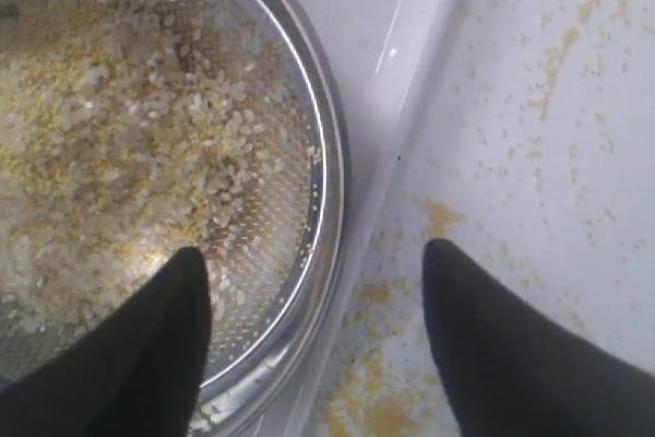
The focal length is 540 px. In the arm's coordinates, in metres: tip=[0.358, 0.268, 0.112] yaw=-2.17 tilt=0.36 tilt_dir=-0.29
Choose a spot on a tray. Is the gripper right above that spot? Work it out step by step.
Tray: pixel (416, 59)
Spot straight below the gripper: (325, 248)
Gap right in the image ≈ 0.034 m
Gap up in the image ≈ 0.076 m
Image right, in the arm's axes = (cos(yaw), sin(yaw)) = (cos(-2.17), sin(-2.17)) = (-0.564, -0.826)
Image up, in the arm's axes = (-sin(yaw), cos(yaw)) = (0.826, -0.564)
Move = gap right * image right + gap up * image up = 0.034 * (-0.564, -0.826) + 0.076 * (0.826, -0.564) = (0.044, -0.071) m
Goal = tip + move = (0.358, 0.268) + (0.044, -0.071) = (0.402, 0.197) m
Length of the move = sqrt(0.044^2 + (-0.071)^2) = 0.084 m
Lined up (within 0.02 m)? 0.084 >= 0.02, so no
